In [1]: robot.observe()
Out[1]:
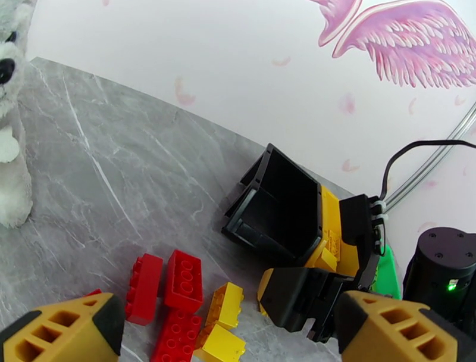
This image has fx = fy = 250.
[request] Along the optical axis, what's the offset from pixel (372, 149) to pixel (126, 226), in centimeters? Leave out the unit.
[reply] -35.8
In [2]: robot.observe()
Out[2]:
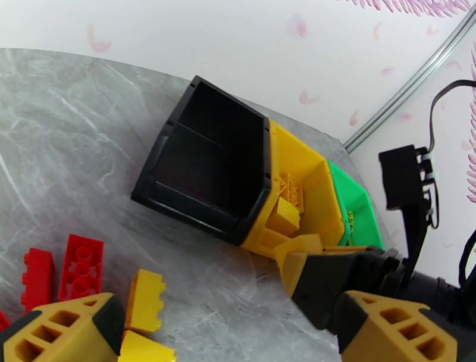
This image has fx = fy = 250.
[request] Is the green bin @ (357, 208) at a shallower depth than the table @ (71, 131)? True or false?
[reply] false
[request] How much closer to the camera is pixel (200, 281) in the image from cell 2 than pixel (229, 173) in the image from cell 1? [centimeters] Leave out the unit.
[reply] 20.1
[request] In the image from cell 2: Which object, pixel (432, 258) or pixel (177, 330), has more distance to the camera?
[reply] pixel (432, 258)
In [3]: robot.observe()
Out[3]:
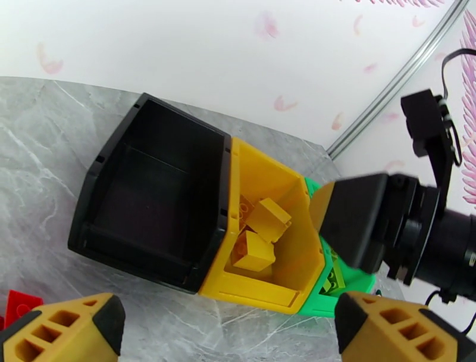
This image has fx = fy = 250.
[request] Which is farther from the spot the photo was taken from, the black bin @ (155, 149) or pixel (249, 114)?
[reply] pixel (249, 114)
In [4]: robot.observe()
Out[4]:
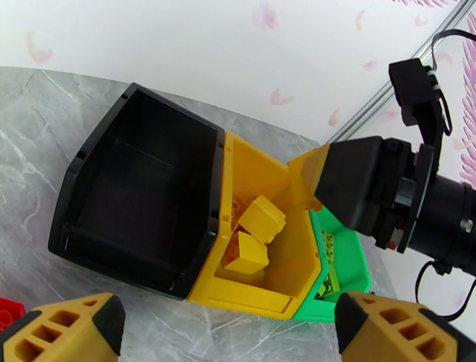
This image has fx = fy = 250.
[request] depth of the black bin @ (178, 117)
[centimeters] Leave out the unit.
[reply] 26.0
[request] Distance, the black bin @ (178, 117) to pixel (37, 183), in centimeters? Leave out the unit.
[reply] 16.8
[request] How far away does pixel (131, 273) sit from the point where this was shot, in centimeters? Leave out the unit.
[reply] 17.2
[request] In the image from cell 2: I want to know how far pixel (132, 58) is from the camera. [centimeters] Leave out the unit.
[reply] 37.1
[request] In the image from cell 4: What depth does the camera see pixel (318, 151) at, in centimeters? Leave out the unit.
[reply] 16.4
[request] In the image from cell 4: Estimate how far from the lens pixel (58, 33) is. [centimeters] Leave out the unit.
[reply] 23.2
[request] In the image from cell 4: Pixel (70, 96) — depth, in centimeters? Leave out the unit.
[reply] 27.1
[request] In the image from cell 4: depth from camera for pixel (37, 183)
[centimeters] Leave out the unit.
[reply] 18.7
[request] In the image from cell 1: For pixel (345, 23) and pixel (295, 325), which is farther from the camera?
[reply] pixel (345, 23)
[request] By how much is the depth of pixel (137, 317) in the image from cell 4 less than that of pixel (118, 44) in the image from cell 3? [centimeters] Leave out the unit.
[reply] 12.4
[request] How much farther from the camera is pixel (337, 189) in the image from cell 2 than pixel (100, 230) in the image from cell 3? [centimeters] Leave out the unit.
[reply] 16.5
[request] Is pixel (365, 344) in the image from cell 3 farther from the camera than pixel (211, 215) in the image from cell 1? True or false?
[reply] false
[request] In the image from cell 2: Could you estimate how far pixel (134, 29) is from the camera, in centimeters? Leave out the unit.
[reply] 32.7
